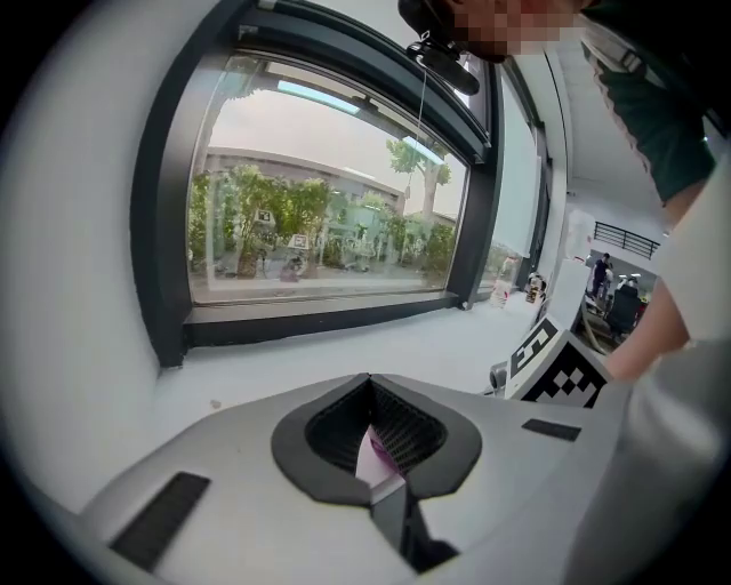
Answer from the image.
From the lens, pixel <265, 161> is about 0.28 metres away.
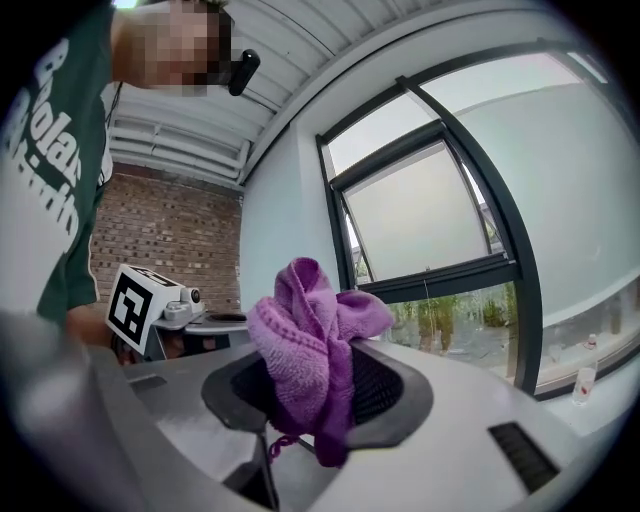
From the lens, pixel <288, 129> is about 1.20 metres away.
